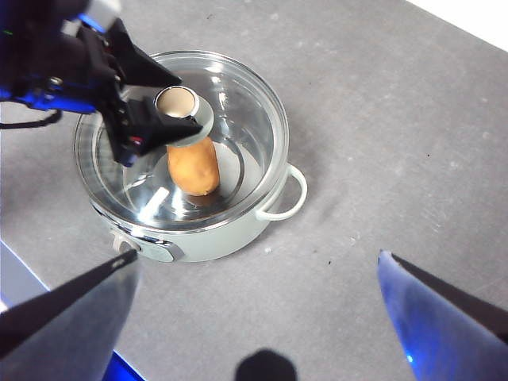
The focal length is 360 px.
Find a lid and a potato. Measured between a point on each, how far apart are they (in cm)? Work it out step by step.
Lid: pixel (140, 196), depth ≈ 45.5 cm
Potato: pixel (193, 166), depth ≈ 42.9 cm
Gap across the image ≈ 8.1 cm
Depth gap = 45.5 − 42.9 = 2.6 cm
Distance = √(gap across the image² + depth gap²) = √(8.1² + 2.6²) = 8.5 cm
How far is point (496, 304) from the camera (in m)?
0.47
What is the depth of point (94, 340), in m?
0.10
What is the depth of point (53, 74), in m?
0.29
